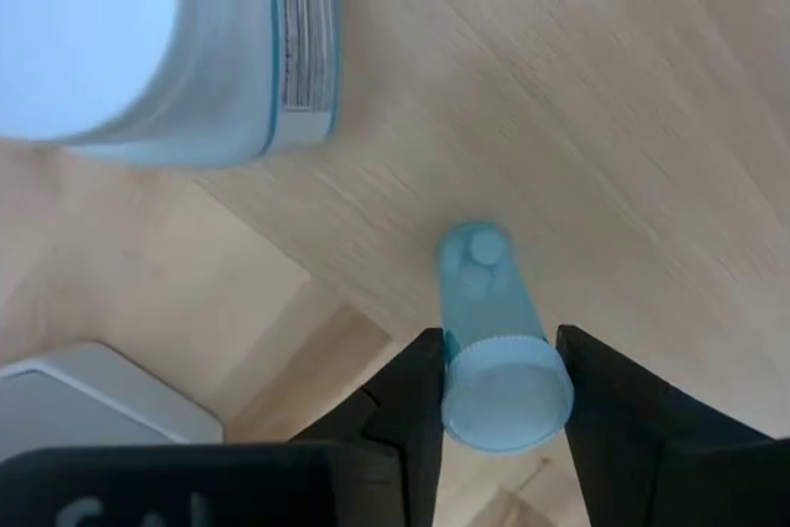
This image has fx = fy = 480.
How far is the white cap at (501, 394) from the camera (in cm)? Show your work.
True size ≈ 2.3 cm
Edges: (445, 394), (572, 394)
Size in pixels = 572 - 445 = 127 px
Depth = focal length * true size / size in pixels = 480 * 2.3 / 127 = 8.7 cm
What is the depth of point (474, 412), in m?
0.086
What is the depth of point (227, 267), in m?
0.193
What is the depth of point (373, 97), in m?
0.132
